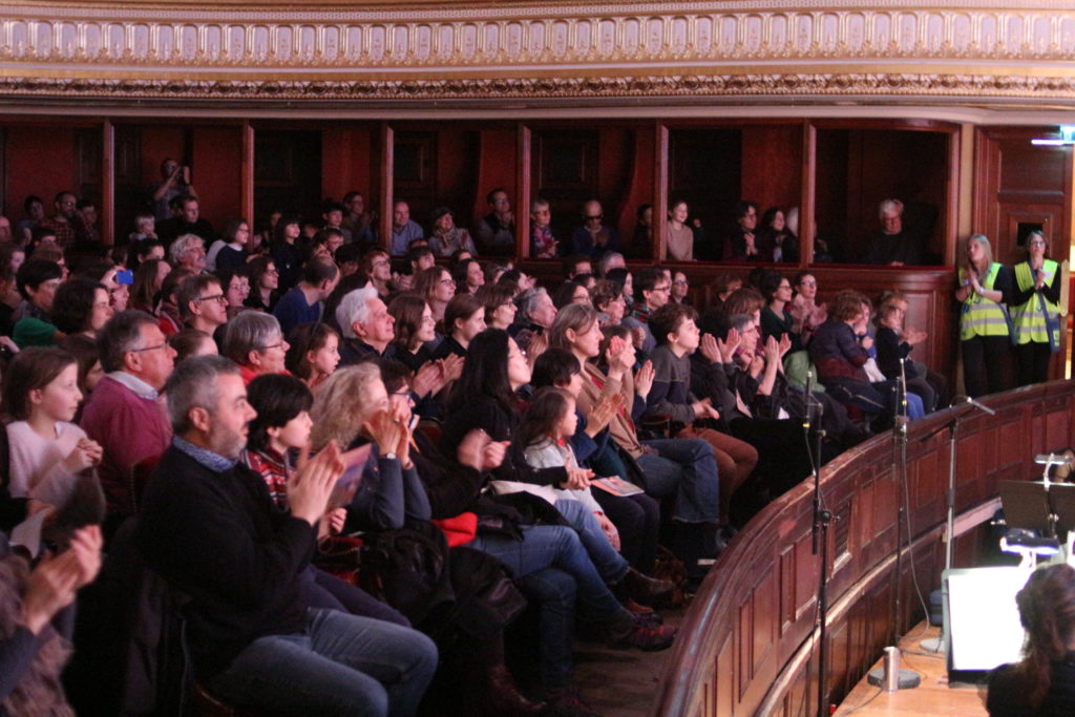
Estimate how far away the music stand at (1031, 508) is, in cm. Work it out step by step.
Endpoints: (1003, 516), (1055, 516)
Actual size ≈ 25.0 cm
Size in the image = 1055 - 1003 = 52 px
Focal length ≈ 1550 px
Distance = focal length × actual size / size in the image = 1550 × 25.0 / 52 = 745.2 cm
